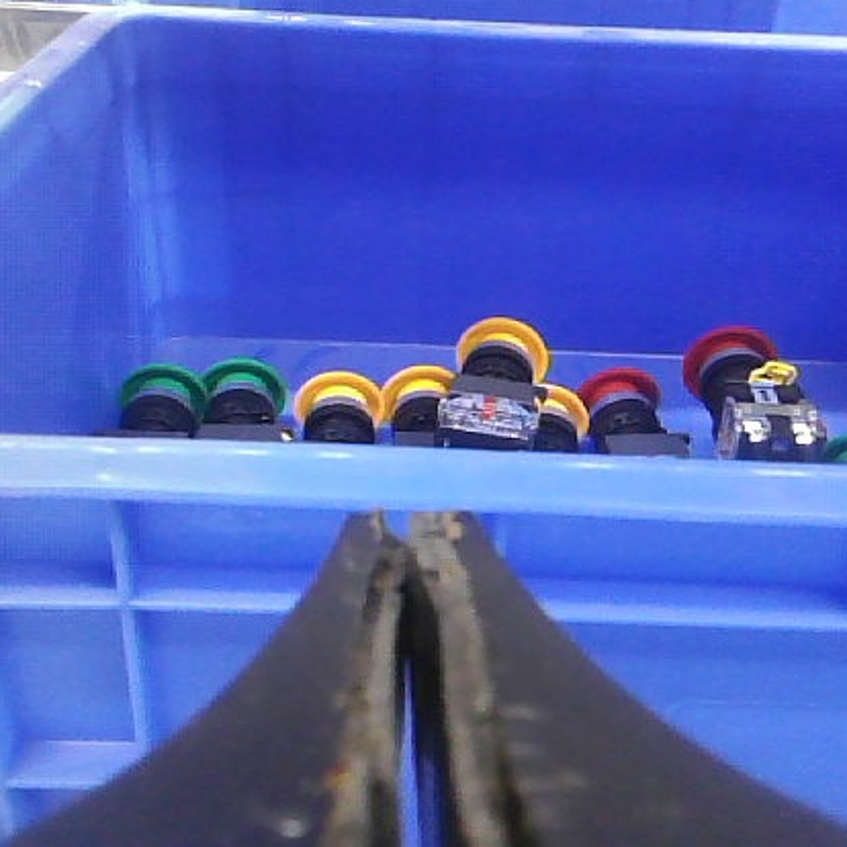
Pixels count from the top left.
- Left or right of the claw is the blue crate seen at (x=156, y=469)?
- left
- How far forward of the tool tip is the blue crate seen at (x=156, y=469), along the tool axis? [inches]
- about 1.9 in
